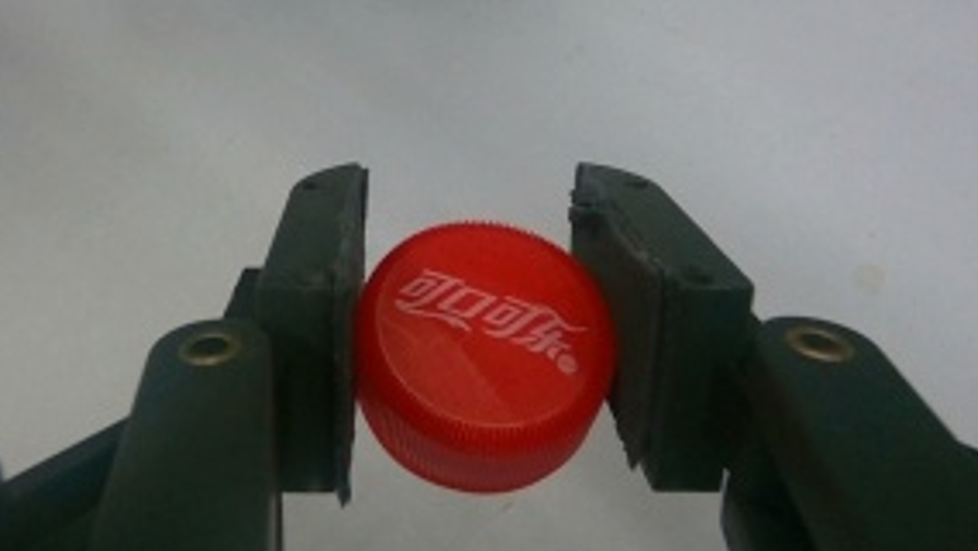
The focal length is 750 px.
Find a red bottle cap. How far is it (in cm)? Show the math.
Position in the image: (487, 352)
Endpoints: (485, 225), (485, 494)
Size in the image = 494 - 225 = 269 px
Actual size ~ 2.9 cm
Depth = focal length * actual size / size in the image = 750 * 2.9 / 269 = 8.1 cm
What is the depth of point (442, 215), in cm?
18.6
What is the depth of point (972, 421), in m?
0.145
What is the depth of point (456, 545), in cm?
14.7
